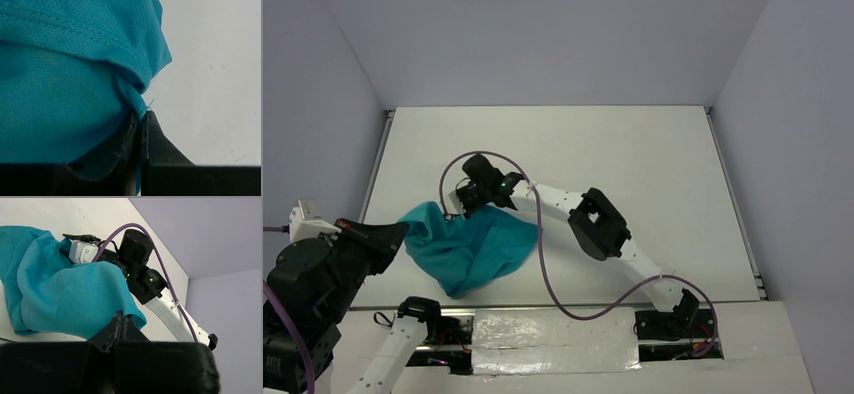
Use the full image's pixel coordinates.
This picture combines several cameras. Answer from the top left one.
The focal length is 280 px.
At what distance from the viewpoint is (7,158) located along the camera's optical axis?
0.414 ft

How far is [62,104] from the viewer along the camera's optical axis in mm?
127

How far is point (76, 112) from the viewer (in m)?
0.130

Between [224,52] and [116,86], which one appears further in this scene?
[224,52]

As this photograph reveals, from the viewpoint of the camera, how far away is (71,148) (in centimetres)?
13.5

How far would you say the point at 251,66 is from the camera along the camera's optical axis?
0.254 metres

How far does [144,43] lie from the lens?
0.135 m

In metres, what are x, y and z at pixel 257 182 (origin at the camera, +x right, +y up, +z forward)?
(0.015, -0.010, 0.032)

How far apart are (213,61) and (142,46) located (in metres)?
0.113

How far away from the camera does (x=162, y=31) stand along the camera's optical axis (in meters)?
0.199

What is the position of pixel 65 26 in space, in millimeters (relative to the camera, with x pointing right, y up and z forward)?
(-27, 29, 113)

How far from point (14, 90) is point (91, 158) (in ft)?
0.175

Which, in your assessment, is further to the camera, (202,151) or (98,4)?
(202,151)

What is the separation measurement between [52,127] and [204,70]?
14.0 centimetres

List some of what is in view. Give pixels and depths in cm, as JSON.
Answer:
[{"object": "t-shirt", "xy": [28, 49], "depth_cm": 11.4}]

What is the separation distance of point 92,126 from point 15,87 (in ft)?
0.127

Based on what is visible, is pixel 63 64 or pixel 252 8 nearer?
pixel 63 64

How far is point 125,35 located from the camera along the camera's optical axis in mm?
128
